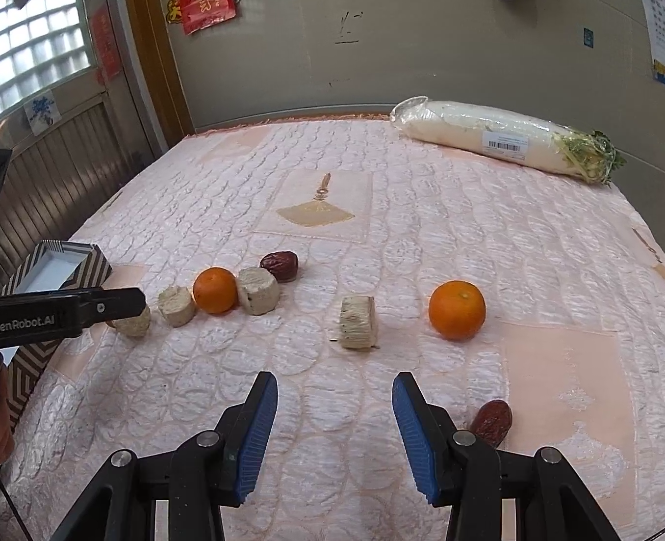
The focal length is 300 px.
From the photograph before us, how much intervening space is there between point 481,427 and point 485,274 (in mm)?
120

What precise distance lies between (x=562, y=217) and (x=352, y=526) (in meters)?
0.325

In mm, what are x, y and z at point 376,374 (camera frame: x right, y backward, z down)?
(24, -157, 56)

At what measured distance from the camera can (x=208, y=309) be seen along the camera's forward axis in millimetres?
196

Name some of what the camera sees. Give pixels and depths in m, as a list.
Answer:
- orange [456, 309]: 0.154 m
- beige chunk [358, 322]: 0.152 m
- date [492, 422]: 0.114 m
- wrapped white radish [499, 140]: 0.315 m

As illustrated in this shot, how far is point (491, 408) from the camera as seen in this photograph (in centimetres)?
12.0

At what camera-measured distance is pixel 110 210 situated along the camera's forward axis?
396mm

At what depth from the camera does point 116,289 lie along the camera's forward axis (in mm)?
153

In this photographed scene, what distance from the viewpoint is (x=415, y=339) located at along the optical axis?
0.560ft

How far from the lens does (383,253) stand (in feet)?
0.755

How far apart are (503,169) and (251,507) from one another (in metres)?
0.413

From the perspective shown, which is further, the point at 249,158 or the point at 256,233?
the point at 249,158

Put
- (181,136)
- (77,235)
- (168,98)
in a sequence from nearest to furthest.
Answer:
(77,235) < (168,98) < (181,136)

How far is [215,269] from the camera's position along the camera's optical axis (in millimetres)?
201

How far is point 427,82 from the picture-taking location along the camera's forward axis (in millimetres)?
562

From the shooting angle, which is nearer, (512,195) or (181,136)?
(512,195)

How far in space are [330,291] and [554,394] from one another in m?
0.160

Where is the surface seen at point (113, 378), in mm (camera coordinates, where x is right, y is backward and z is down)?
(-161, -167, 74)
